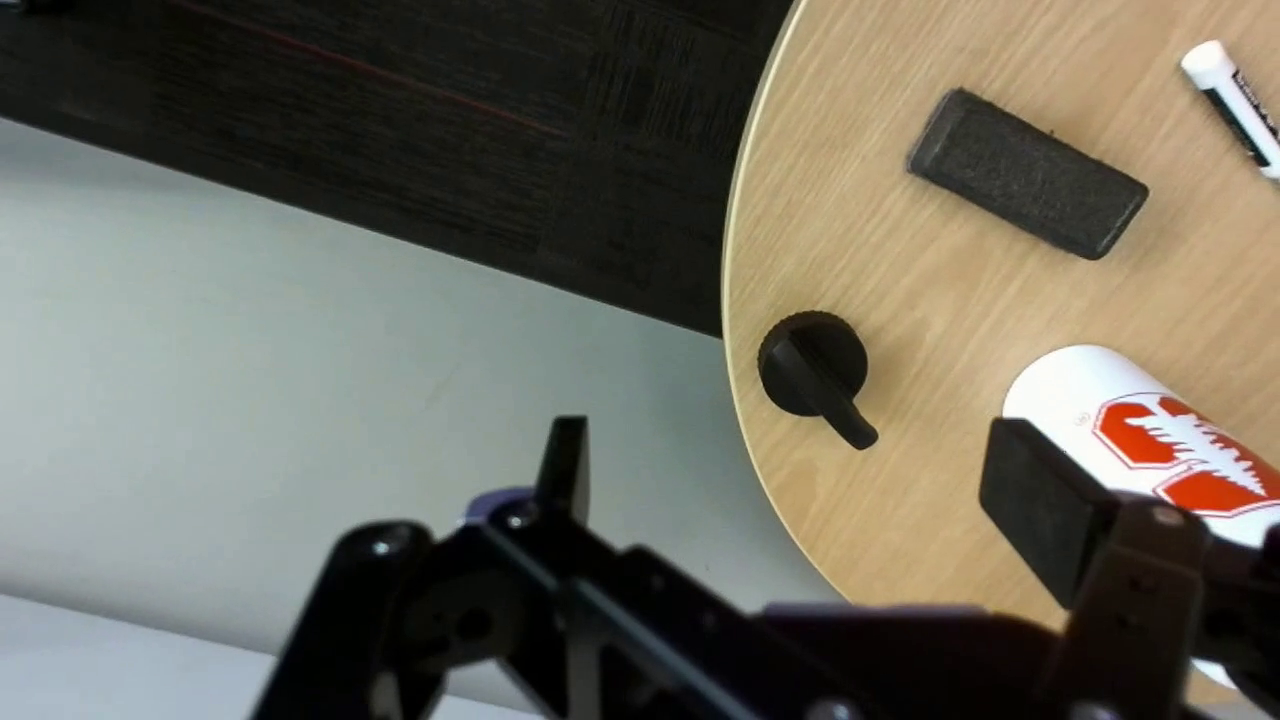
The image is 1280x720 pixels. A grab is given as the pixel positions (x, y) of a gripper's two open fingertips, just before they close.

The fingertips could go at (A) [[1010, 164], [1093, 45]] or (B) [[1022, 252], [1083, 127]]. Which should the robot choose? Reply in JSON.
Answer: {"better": "B", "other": "finger_hits_object"}

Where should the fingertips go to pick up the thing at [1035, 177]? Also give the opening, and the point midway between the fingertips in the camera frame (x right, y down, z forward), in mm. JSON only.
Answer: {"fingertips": [[980, 228], [1055, 117]], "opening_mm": 71, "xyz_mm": [218, -110, 431]}

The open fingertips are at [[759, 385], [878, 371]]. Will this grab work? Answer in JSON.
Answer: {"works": true}

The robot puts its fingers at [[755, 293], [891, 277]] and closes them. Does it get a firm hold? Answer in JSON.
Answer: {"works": false, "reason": "misses"}

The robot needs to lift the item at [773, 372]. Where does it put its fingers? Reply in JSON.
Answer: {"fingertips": [[758, 371], [875, 386]]}

